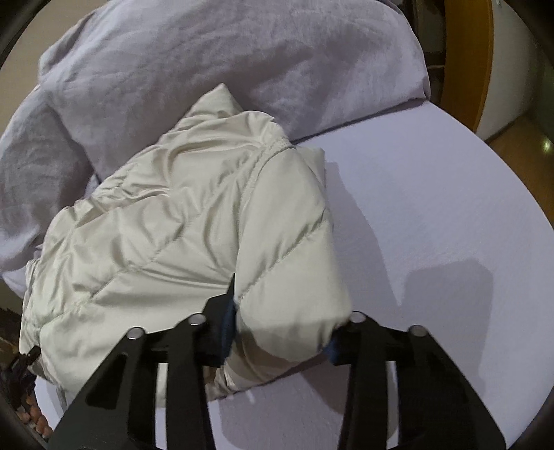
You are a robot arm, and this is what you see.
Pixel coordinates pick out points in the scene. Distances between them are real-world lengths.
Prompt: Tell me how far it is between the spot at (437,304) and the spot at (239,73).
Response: It's about 10.4 inches.

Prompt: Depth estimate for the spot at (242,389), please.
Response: The camera is 4.4 inches from the spot at (242,389).

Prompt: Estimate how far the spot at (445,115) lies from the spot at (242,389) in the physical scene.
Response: It's about 15.4 inches.

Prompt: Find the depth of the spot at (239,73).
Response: Estimated at 6.8 inches.

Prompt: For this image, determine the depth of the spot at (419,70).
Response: I'd say 7.8 inches.

